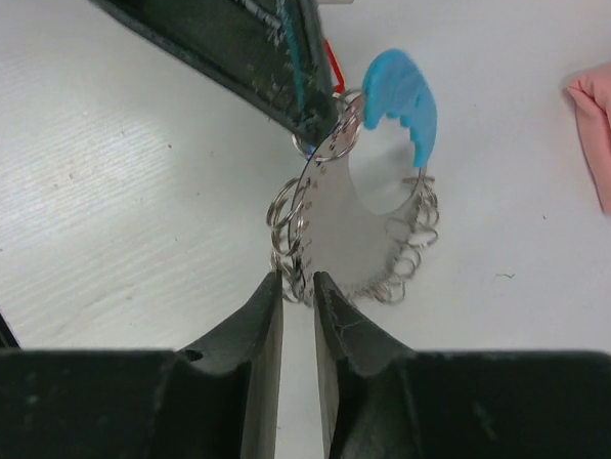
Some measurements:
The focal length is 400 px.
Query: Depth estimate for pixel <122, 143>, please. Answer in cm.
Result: 24.4
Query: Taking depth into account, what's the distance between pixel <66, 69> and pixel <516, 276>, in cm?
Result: 34.0
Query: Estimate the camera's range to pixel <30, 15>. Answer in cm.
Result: 23.6
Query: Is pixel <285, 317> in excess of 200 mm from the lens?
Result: Yes.
